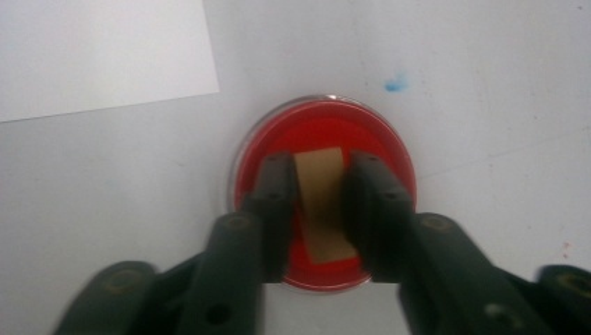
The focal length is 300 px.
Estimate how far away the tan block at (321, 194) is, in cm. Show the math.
True span ≈ 3.5 cm
Opposite edges: (316, 151), (331, 261)
Span in pixels = √((331 − 316)² + (261 − 151)²) = 111 px
Depth = focal length × true span ÷ span in pixels = 300 × 3.5 ÷ 111 = 9.5 cm
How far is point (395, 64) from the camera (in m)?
0.143
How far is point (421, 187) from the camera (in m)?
0.147
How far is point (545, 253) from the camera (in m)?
0.167
